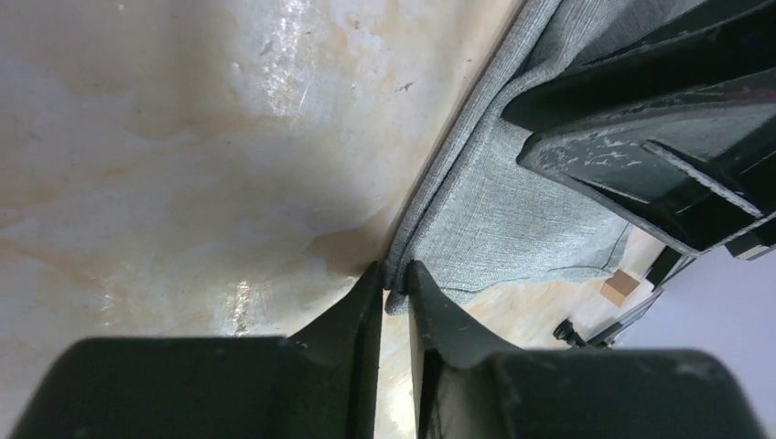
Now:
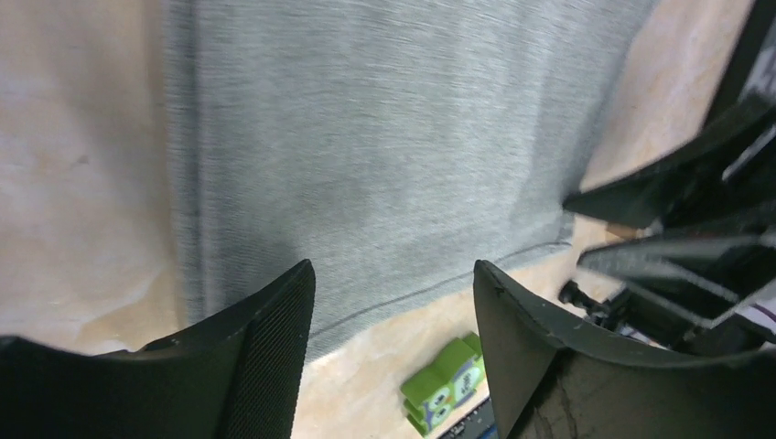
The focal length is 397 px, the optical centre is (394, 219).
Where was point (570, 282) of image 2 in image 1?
[566, 321]
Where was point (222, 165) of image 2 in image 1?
[477, 128]
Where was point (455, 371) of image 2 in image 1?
hidden
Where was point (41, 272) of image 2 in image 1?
[327, 175]
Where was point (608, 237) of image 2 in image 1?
[604, 289]
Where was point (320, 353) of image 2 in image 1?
hidden
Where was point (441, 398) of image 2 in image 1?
hidden
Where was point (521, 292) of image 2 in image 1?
on the gripper
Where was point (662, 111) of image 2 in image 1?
hidden
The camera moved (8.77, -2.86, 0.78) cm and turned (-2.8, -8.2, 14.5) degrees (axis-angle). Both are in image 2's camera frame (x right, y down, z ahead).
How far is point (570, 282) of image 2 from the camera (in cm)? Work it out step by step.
Same point in image 1: (566, 321)
Lens distortion: small
With the camera's turn undone = (566, 321) rotated by (2.8, 8.2, -14.5) degrees = (656, 251)
Parallax in x = 656 - 570 = 86 px
Pixels from centre = 656 - 394 = 262 px
Depth = (focal length * move right - pixels from centre * move ahead) / parallax = (397 * 8.77 - 262 * 0.78) / 86 = (3481.69 - 204.36) / 86 = 3277.33 / 86 = 38.1 cm
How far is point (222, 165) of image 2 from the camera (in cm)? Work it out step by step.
Same point in image 1: (477, 128)
Lens distortion: small
With the camera's turn undone = (477, 128) rotated by (2.8, 8.2, -14.5) degrees = (510, 77)
Parallax in x = 510 - 222 = 288 px
Pixels from centre = 510 - 394 = 116 px
Depth = (focal length * move right - pixels from centre * move ahead) / parallax = (397 * 8.77 - 116 * 0.78) / 288 = (3481.69 - 90.48) / 288 = 3391.21 / 288 = 11.8 cm
